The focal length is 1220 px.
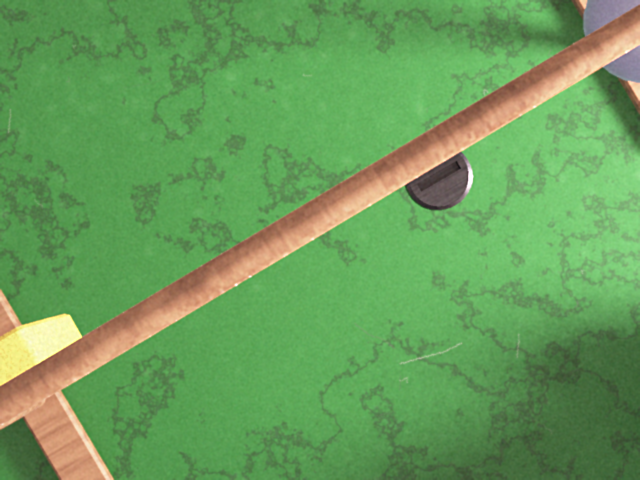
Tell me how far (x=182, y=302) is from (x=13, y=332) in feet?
0.43

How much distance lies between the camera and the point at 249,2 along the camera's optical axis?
0.85m

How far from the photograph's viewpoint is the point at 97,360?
20.11 inches

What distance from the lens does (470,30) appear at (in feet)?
2.79

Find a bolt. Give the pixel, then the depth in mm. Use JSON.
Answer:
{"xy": [442, 184], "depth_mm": 551}

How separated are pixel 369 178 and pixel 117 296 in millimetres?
383

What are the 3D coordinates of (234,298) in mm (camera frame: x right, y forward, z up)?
(-59, 851, -41)

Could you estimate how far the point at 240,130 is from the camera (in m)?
0.85

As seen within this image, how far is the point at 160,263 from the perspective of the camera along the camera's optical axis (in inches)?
33.50

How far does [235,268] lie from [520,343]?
388 mm

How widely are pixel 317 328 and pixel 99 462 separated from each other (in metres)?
0.18

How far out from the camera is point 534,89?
0.51 meters

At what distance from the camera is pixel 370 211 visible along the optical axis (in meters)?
0.85

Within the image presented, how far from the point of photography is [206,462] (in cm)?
85.0

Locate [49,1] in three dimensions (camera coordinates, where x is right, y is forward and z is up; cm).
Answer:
(-18.8, 85.2, 16.6)

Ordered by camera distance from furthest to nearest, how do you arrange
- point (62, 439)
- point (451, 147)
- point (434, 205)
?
point (62, 439), point (434, 205), point (451, 147)

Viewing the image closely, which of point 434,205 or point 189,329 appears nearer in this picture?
point 434,205
